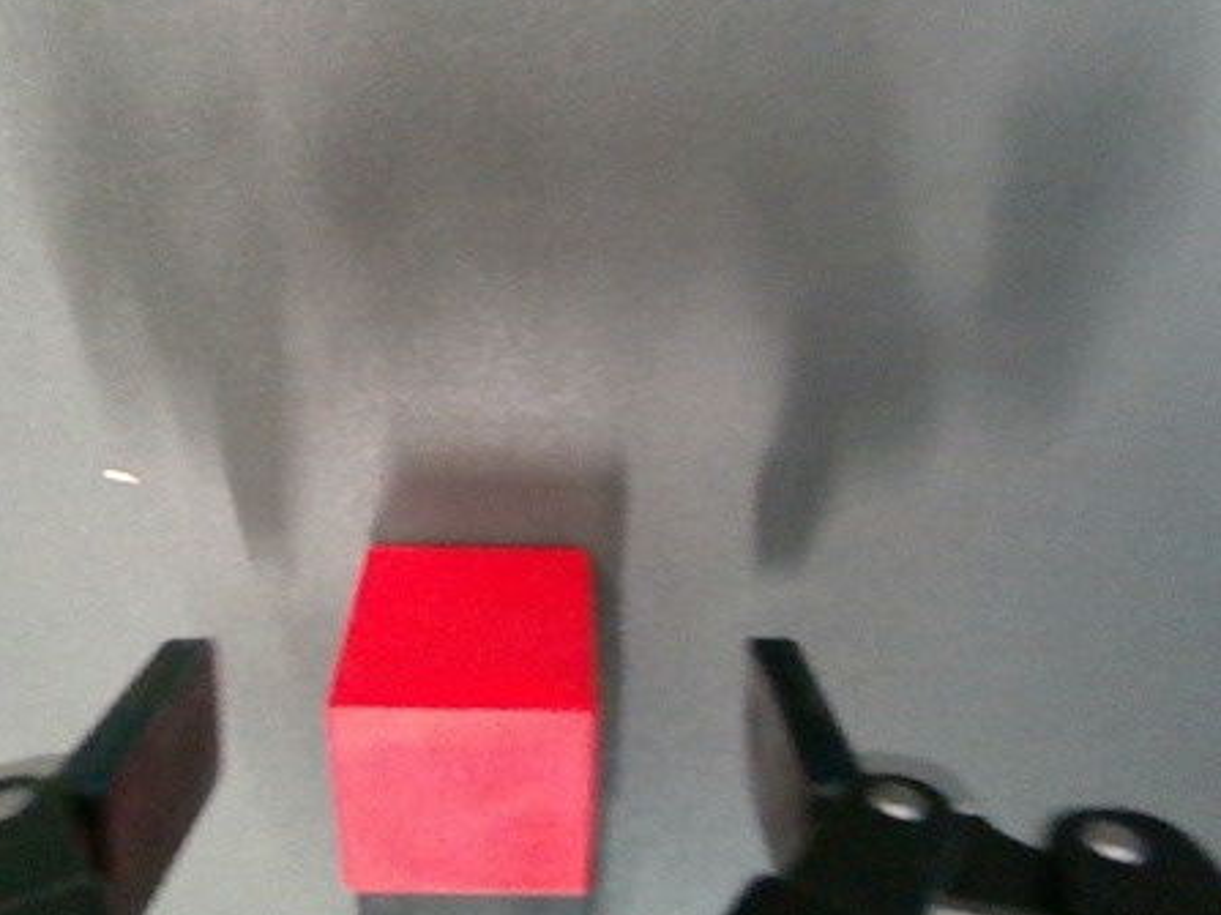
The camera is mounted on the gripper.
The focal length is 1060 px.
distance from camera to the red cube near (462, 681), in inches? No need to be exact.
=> 5 in
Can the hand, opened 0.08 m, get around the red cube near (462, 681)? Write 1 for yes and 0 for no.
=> 1
